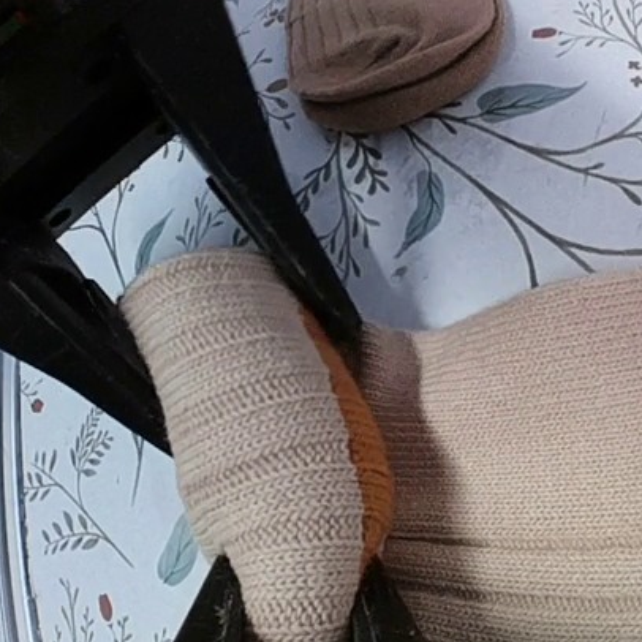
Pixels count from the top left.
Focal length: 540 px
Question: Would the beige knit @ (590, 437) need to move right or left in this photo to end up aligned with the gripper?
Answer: left

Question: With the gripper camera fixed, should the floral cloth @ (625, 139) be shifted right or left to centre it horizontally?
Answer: left

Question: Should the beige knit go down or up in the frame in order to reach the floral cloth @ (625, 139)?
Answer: up

